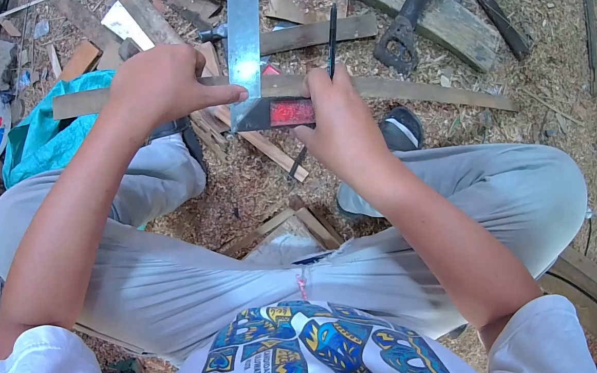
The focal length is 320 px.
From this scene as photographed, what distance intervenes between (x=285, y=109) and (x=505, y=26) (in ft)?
2.146

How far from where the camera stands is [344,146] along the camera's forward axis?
12.48 inches

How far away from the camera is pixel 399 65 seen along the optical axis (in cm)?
67.6

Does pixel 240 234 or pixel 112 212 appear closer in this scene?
pixel 112 212

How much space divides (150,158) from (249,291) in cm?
33.4

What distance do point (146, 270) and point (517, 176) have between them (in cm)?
45.6

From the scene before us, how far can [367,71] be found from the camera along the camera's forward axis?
0.690m

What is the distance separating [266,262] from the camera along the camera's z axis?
1.882 ft

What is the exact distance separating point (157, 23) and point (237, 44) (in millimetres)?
457

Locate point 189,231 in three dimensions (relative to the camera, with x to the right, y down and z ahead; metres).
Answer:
(-0.279, 0.114, 0.772)

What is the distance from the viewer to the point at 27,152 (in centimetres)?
50.5

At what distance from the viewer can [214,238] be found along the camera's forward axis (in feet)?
2.501

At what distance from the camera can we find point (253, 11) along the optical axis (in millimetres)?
336

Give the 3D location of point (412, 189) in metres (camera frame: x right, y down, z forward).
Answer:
(0.112, 0.003, 0.299)

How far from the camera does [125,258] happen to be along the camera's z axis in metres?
0.321

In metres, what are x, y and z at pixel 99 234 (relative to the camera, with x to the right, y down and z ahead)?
(-0.189, 0.044, 0.255)

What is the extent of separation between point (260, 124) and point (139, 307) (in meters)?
0.270

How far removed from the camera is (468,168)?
1.297 ft

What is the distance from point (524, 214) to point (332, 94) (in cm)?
25.4
